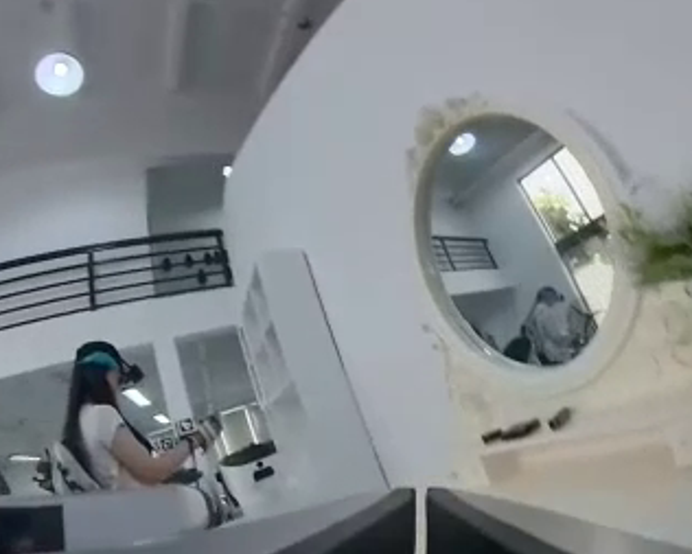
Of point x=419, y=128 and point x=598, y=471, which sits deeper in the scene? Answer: point x=419, y=128
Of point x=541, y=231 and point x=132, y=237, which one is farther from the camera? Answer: point x=132, y=237
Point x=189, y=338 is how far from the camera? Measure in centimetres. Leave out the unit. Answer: 354
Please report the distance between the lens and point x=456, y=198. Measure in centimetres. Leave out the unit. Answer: 79
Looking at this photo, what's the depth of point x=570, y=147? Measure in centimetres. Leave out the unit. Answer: 51
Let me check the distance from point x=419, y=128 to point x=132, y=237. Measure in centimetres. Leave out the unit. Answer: 414
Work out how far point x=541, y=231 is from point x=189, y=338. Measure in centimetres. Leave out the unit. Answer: 370
